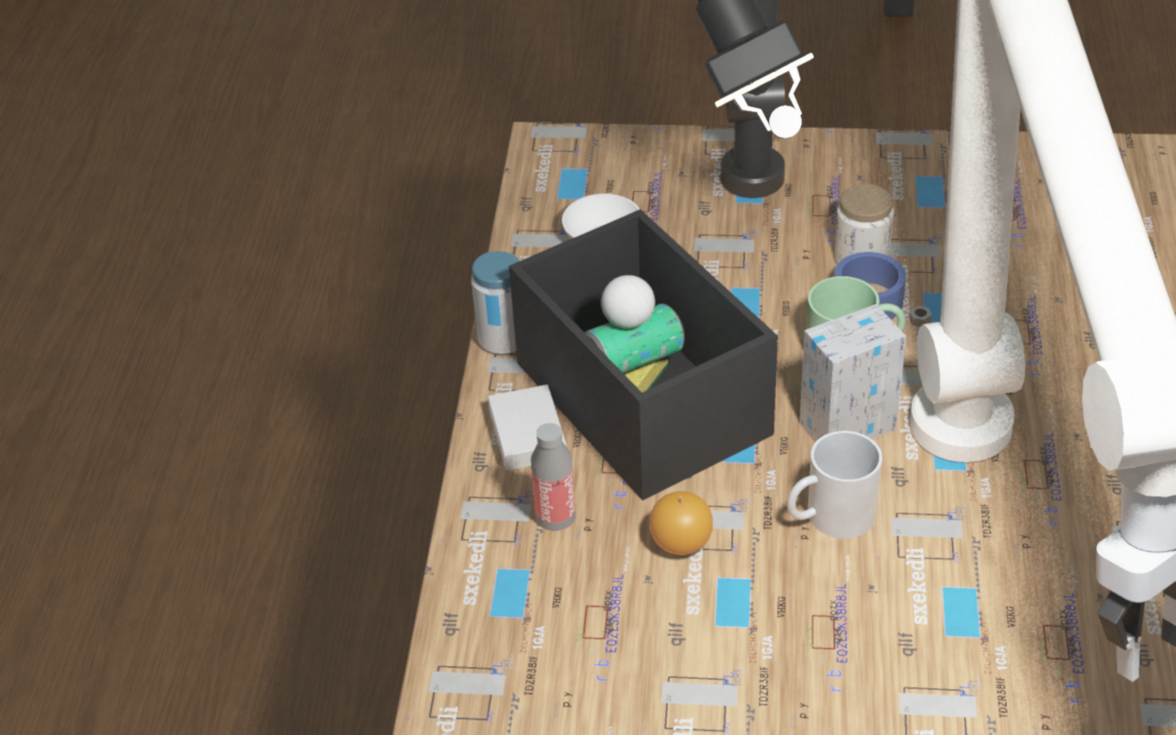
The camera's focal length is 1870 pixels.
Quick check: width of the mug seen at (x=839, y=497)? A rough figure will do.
That'd be about 0.1 m.
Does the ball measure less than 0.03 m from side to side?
no
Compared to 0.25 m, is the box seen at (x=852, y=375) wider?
no
